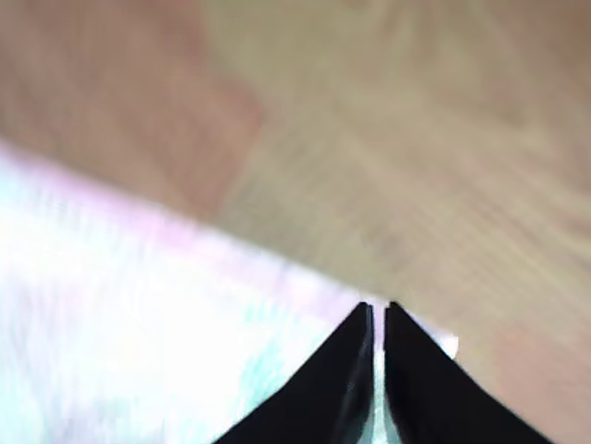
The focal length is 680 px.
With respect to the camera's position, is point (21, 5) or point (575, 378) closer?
point (575, 378)

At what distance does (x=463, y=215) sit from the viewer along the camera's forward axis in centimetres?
22.3

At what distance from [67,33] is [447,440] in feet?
0.763

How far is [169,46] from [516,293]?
153mm

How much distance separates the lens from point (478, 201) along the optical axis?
0.731 feet

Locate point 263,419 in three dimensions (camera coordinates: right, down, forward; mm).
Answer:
(-4, 25, 90)

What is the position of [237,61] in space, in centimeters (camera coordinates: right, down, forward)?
(-2.1, -5.9, 25.0)

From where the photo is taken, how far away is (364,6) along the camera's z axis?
245mm

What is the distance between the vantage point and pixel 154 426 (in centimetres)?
22.9

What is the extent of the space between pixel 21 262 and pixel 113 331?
43 millimetres

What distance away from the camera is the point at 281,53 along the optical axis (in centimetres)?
24.8

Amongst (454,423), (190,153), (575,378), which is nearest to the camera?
(454,423)

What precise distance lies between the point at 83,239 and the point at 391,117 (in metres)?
0.115

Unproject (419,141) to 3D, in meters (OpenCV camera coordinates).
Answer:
(0.043, -0.028, 0.231)

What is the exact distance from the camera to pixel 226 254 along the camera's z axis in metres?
0.237

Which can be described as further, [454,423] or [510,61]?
[510,61]

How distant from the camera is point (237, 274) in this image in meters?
0.234

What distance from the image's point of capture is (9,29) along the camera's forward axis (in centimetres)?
27.1

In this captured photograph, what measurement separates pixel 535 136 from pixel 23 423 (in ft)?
0.634

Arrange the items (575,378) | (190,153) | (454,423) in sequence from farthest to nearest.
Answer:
(190,153), (575,378), (454,423)

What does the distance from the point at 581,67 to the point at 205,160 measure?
5.32 inches

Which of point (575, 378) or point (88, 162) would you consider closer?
point (575, 378)

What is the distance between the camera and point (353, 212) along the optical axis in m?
0.231
